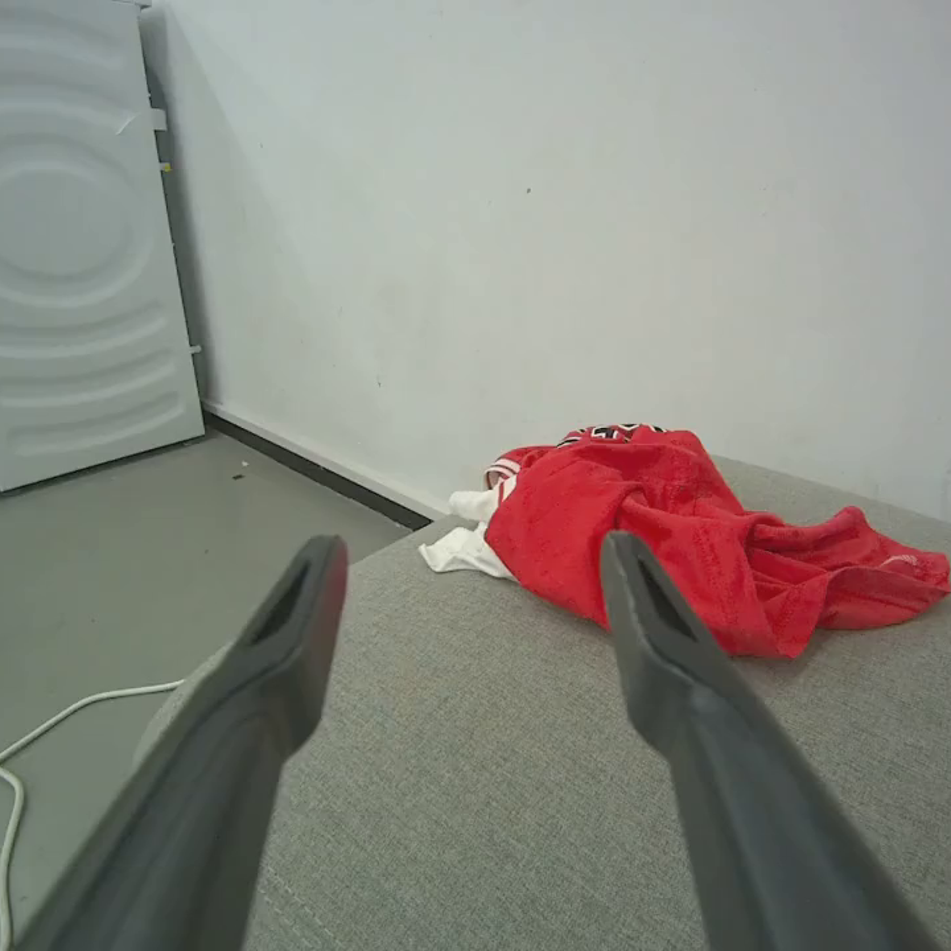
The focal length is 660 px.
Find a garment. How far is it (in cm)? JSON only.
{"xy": [744, 585], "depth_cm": 30.4}
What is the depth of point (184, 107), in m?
1.298
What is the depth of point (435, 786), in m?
0.283
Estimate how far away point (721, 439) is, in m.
0.758
